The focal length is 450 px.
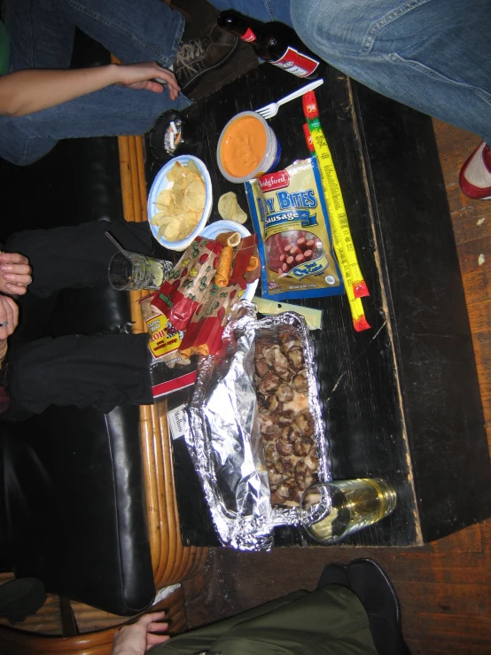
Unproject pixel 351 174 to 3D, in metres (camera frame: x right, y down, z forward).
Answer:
(0.27, -0.39, 1.13)

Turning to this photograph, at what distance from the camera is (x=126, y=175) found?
1768mm

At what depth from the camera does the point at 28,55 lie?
1708 mm

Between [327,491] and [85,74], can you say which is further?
[85,74]

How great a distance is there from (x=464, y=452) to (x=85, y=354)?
121 cm

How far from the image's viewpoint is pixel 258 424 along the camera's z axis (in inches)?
48.2

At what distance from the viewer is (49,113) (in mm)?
1625

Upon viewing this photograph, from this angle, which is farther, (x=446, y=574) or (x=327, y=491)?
(x=446, y=574)

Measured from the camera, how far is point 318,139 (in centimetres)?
115

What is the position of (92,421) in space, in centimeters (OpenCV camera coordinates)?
(-57, 35, 166)

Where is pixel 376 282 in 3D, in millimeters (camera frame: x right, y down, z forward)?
(321, -111, 1092)

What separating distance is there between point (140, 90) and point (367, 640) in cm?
201

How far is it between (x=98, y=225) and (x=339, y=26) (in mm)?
1084

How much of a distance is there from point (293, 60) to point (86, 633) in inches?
83.5

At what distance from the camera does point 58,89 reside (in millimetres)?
1469

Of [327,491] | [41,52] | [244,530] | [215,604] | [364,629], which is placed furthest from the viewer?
[215,604]

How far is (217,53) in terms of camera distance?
1.80 metres

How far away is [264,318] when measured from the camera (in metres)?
1.25

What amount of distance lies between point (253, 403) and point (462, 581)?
1022mm

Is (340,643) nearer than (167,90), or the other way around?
(340,643)

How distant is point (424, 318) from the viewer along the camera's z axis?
1.18 metres

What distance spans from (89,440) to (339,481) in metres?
0.99

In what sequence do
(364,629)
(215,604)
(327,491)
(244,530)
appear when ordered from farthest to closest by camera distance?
(215,604) → (364,629) → (244,530) → (327,491)
